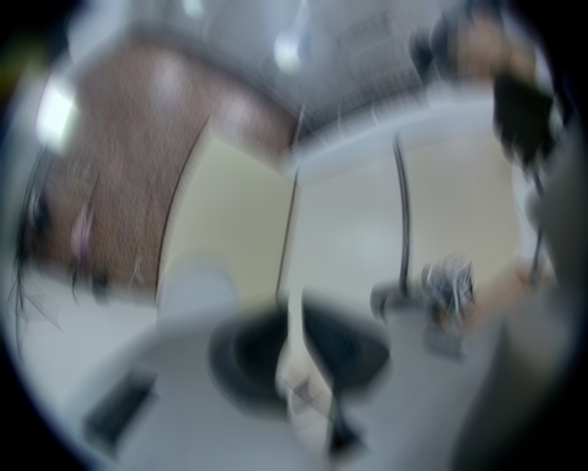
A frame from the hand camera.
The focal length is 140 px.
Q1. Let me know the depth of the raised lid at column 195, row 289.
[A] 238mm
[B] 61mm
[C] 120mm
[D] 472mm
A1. [D]

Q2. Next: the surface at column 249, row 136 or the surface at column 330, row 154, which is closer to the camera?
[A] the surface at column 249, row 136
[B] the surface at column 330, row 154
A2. [B]

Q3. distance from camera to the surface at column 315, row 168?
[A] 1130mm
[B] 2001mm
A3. [A]

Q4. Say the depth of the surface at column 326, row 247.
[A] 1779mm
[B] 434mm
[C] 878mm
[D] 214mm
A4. [C]

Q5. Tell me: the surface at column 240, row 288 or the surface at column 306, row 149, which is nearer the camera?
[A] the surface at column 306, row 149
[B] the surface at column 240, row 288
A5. [B]

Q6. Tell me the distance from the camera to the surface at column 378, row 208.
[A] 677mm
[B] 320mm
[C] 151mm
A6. [A]

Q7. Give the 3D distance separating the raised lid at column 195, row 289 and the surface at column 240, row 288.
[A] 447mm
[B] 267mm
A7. [A]

